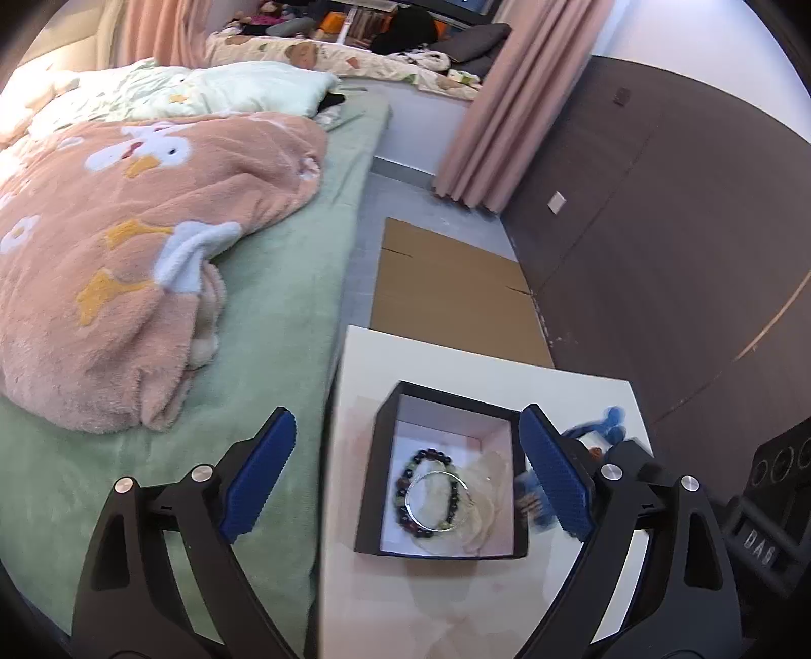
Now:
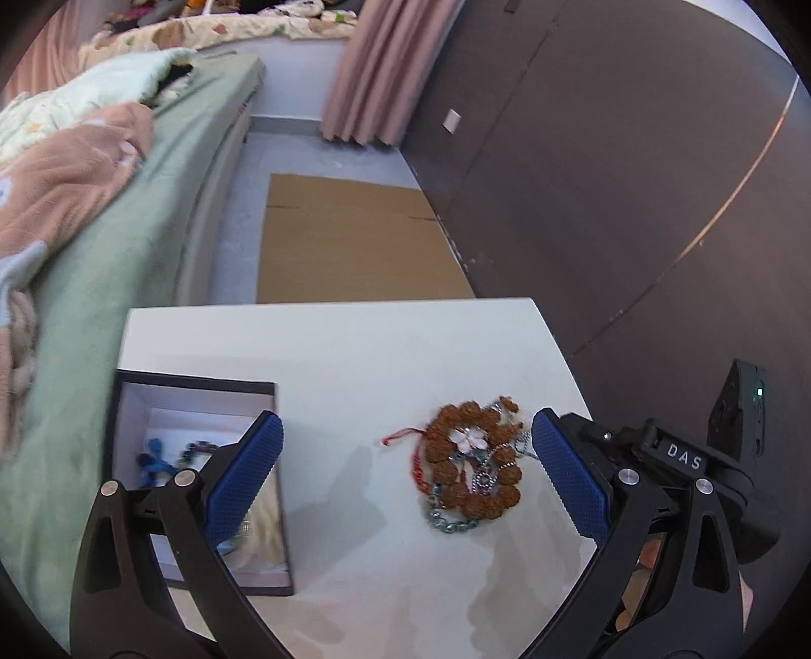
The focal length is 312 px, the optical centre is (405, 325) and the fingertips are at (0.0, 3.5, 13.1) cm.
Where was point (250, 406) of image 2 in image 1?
[480, 427]
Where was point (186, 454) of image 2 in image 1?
[416, 458]
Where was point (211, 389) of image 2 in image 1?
[464, 408]
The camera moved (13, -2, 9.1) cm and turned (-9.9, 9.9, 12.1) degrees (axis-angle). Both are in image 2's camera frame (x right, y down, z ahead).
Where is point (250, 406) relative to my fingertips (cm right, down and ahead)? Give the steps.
In image 1: (480, 427)
Lens distortion: too large to triangulate
Estimated depth ≈ 17.2 cm
Right of the camera ≈ -9.7 cm
Down from the camera ≈ 5.0 cm
From the fingertips = (right, down, depth) - fingertips = (-9.7, 5.0, 17.2) - (0.0, 3.5, 13.1) = (-9.7, 1.5, 4.1) cm
If I closed now, would that point be between the fingertips? no
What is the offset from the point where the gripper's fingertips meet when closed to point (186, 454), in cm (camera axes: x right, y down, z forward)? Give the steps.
In image 1: (416, 458)
Lens distortion: too large to triangulate
Estimated depth ≈ 15.6 cm
Right of the camera ≈ -14.5 cm
Down from the camera ≈ 8.5 cm
From the fingertips = (right, down, depth) - fingertips = (-14.5, 8.5, 15.6) - (0.0, 3.5, 13.1) = (-14.5, 5.0, 2.5) cm
If I closed now, would that point be between the fingertips? no
